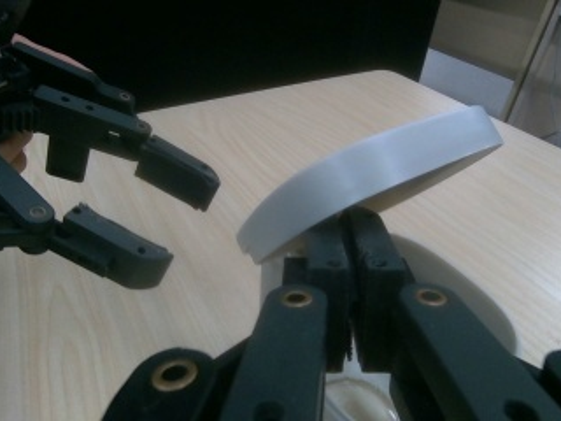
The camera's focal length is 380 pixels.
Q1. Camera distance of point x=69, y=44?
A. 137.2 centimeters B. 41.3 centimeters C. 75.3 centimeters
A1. C

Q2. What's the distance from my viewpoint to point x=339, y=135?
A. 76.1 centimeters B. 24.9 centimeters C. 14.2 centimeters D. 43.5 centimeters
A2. D

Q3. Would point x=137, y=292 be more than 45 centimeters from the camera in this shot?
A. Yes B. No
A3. B

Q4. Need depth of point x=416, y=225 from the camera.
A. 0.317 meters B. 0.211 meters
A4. A

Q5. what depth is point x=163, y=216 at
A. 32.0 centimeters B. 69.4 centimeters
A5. A

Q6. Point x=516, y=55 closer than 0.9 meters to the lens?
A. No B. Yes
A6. A

